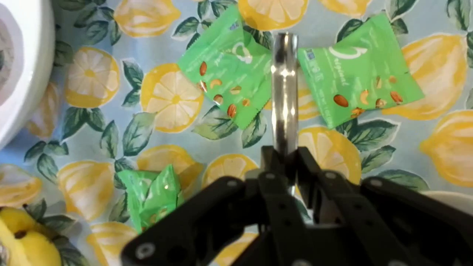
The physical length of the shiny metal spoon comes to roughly 72 mm.
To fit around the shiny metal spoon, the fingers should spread 15 mm.
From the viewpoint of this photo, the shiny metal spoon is 157 mm away.
